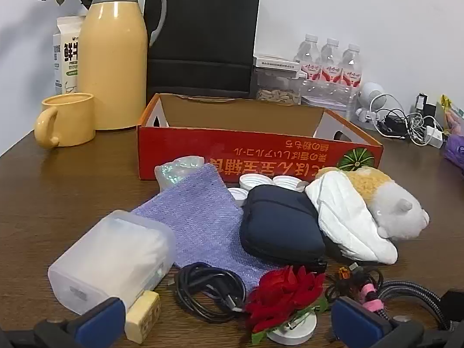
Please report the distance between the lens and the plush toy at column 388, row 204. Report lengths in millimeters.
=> 307 millimeters.
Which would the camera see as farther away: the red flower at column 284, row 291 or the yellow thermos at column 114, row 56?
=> The yellow thermos.
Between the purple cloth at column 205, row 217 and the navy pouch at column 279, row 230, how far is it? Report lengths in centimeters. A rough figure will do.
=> 8 centimeters.
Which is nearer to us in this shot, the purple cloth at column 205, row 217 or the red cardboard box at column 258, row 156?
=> The purple cloth.
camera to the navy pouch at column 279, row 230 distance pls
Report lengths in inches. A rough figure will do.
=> 10 inches.
